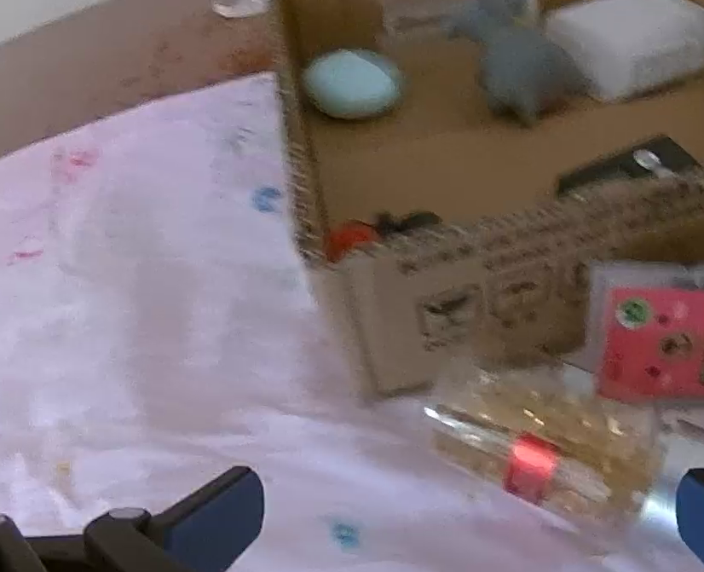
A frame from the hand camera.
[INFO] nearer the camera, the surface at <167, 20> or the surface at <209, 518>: The surface at <209, 518>
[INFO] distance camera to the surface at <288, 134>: 23.0 centimetres
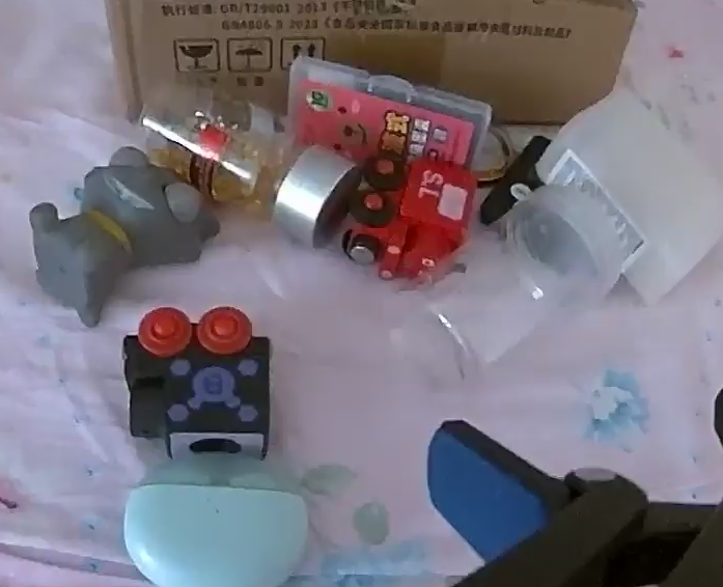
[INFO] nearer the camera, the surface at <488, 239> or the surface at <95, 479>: The surface at <95, 479>
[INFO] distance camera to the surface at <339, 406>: 28.9 centimetres
